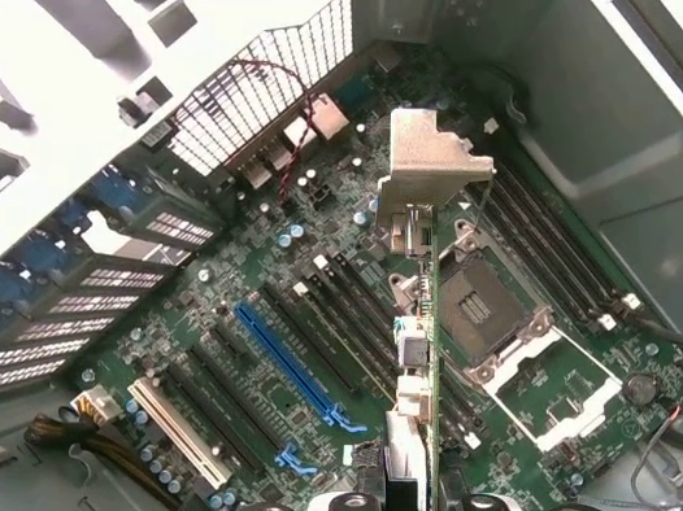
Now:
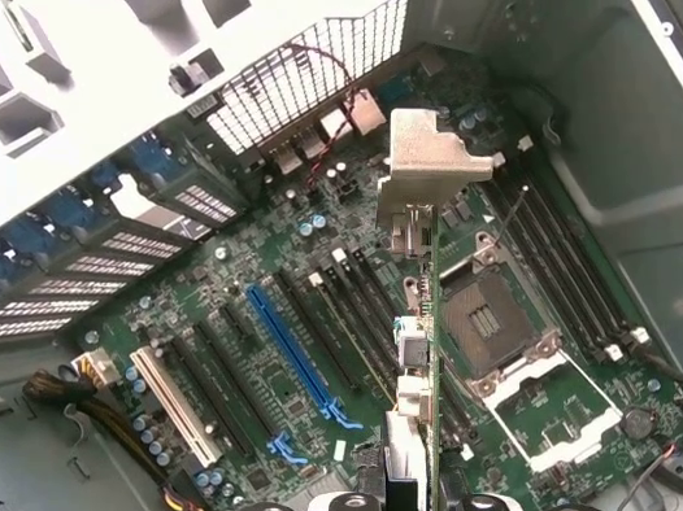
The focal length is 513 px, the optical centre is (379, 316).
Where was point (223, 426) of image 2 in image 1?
[230, 445]
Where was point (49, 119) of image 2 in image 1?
[17, 165]
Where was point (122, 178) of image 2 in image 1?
[91, 215]
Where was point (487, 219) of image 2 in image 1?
[464, 206]
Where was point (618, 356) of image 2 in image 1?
[612, 324]
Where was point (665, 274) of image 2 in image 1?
[646, 237]
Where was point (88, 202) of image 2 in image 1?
[60, 244]
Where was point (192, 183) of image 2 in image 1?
[161, 211]
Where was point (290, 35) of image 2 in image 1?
[235, 51]
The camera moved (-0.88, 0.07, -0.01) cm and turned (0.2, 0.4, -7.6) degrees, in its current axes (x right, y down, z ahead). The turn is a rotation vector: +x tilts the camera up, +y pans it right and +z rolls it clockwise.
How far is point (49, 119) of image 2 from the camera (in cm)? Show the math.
Match in image 1: (17, 165)
Lens distortion: small
With the camera's turn undone = (17, 165) rotated by (-0.2, -0.4, 7.6) degrees = (35, 119)
Disparity in x = 35 - 49 = -14 px
Pixels from centre = 35 - 379 = -344 px
Depth = (focal length * move right - pixels from centre * move ahead) / disparity = (513 * (-0.88) - (-344) * (-0.01)) / (-14) = (-451.44 - 3.44) / (-14) = -454.88 / (-14) = 32.5 cm
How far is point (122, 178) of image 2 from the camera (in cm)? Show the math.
Match in image 1: (91, 215)
Lens distortion: small
With the camera's turn undone = (91, 215) rotated by (-0.2, -0.4, 7.6) degrees = (102, 179)
Disparity in x = 102 - 122 = -20 px
Pixels from centre = 102 - 379 = -277 px
Depth = (focal length * move right - pixels from centre * move ahead) / disparity = (513 * (-0.88) - (-277) * (-0.01)) / (-20) = (-451.44 - 2.77) / (-20) = -454.21 / (-20) = 22.7 cm
